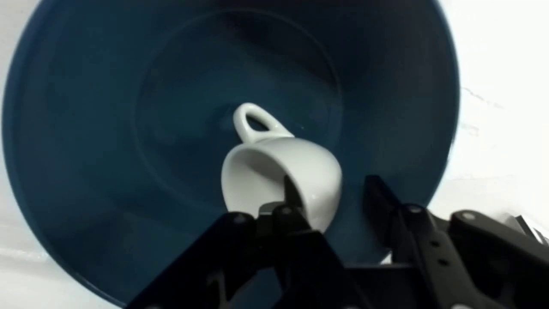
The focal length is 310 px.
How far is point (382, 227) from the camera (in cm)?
14.2
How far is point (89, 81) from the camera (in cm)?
11.8
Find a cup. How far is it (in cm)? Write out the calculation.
Location: (315, 167)
Edge pixels: (227, 154), (341, 180)
Size in the image = √((341 - 227)² + (180 - 154)²) = 117 px
True size ≈ 6.3 cm
Distance = focal length × true size / size in the image = 310 × 6.3 / 117 = 16.7 cm
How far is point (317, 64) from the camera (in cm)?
17.6
